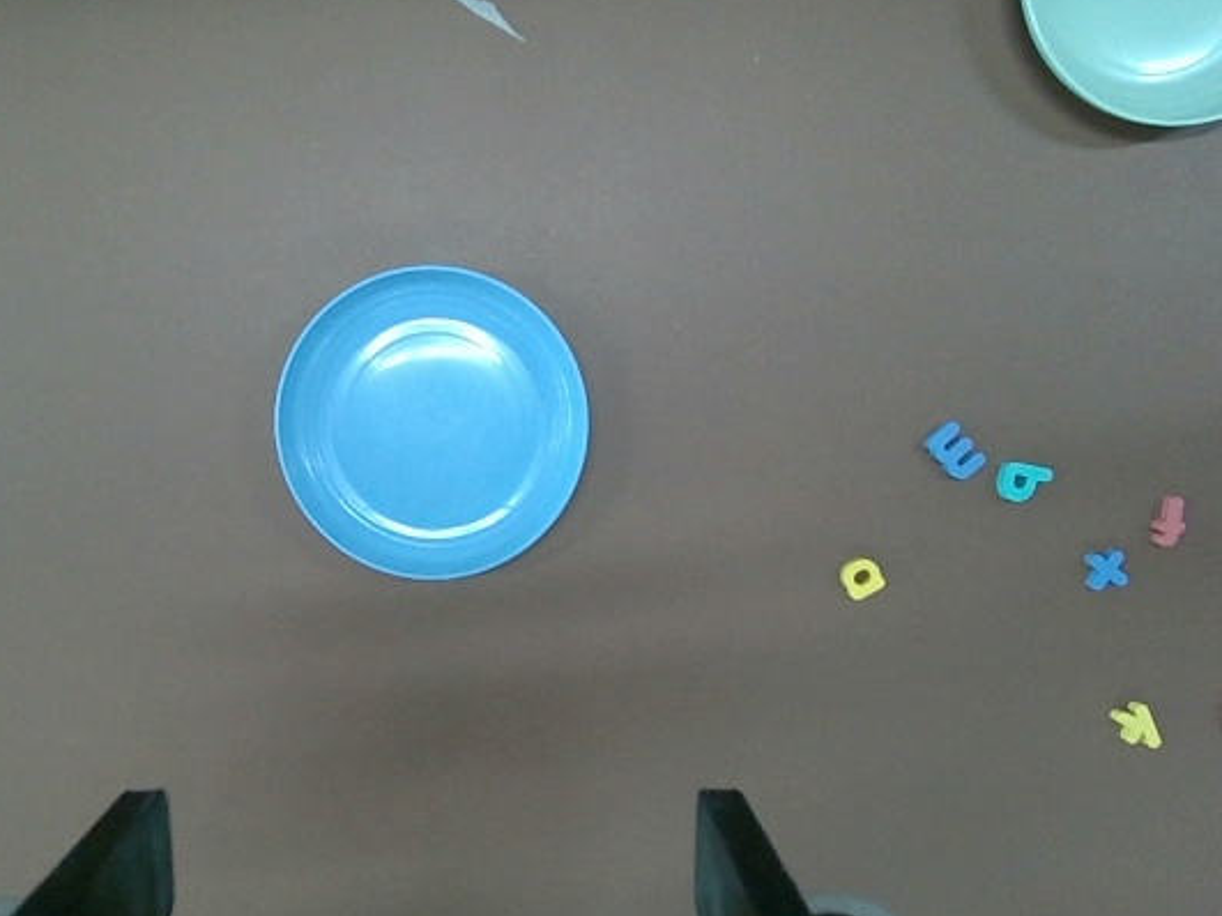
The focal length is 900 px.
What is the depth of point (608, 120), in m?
0.568
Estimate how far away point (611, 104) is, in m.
0.567
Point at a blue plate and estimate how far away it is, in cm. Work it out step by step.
Pixel: (431, 399)
Edge pixels: (432, 265), (432, 578)
Size in pixels = 578 - 265 = 313 px
Physical size ≈ 19.8 cm
Depth = focal length * physical size / size in pixels = 900 * 19.8 / 313 = 56.9 cm
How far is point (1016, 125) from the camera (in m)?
0.566
